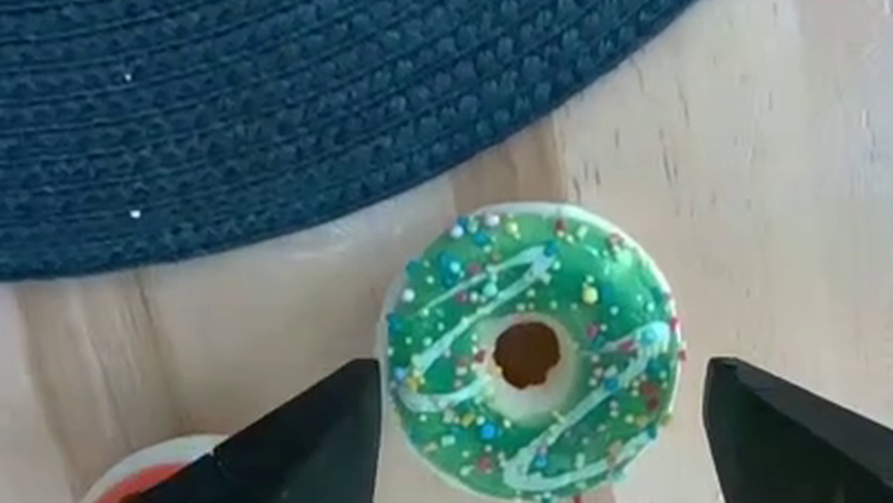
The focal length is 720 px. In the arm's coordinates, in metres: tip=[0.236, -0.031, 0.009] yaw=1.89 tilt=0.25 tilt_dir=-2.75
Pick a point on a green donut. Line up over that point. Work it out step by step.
Green donut: at (530, 269)
Spot straight below the gripper: (560, 398)
Gap right in the picture ≈ -0.004 m
Gap up in the picture ≈ 0.020 m
Picture right, in the arm's axes = (cos(yaw), sin(yaw)) = (cos(1.89), sin(1.89)) = (-0.314, 0.949)
Picture up, in the arm's axes = (-sin(yaw), cos(yaw)) = (-0.949, -0.314)
Move = gap right × picture right + gap up × picture up = -0.004 × (-0.314, 0.949) + 0.020 × (-0.949, -0.314) = (-0.018, -0.010) m
Target = tip + move = (0.236, -0.031) + (-0.018, -0.010) = (0.218, -0.041) m
Distance to move = √((-0.018)² + (-0.010)²) = 0.021 m
Lined up before moving (within 0.02 m)? 0.021 ≥ 0.02, so no
